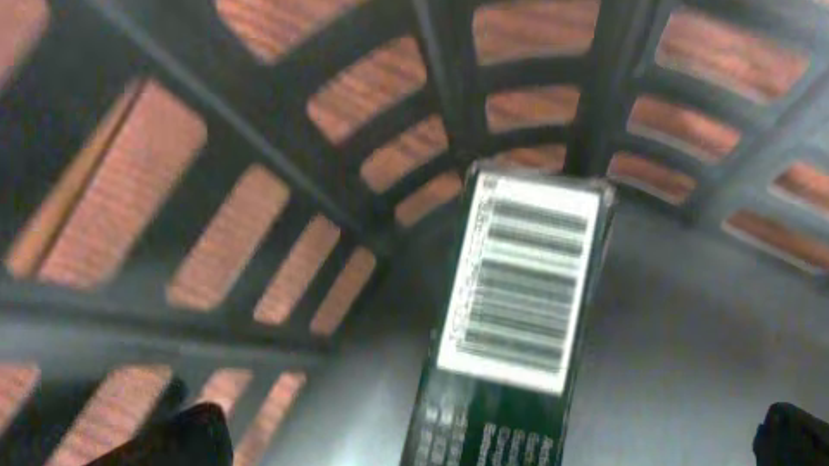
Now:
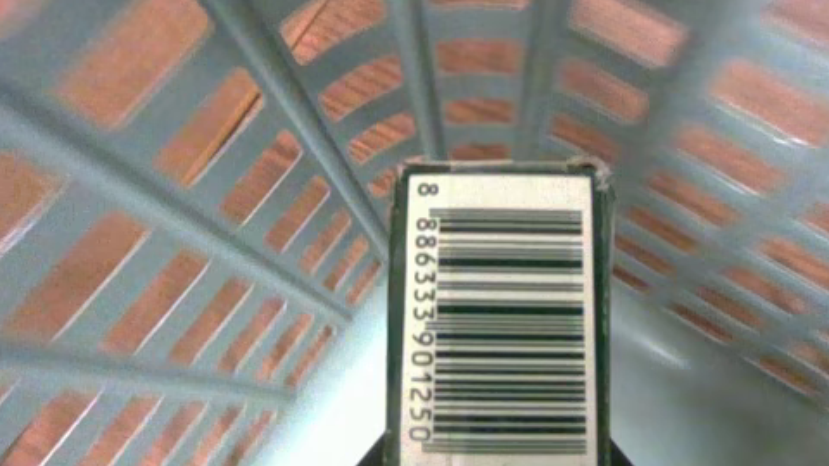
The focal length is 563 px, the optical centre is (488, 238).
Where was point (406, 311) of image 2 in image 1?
moved
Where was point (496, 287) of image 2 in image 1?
moved
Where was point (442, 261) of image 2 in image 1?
moved
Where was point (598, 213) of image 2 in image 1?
moved
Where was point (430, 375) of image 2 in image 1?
moved
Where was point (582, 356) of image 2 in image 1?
moved
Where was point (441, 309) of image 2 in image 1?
moved
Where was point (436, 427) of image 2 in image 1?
moved
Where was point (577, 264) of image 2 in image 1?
moved
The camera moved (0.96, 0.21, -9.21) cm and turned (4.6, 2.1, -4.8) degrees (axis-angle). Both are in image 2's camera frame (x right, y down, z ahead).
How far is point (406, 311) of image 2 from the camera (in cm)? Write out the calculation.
Match in image 1: it moved, so can't triangulate
Estimated depth ≈ 6.1 cm
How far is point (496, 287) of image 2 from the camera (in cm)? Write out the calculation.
Match in image 1: it moved, so can't triangulate
Estimated depth ≈ 6.1 cm
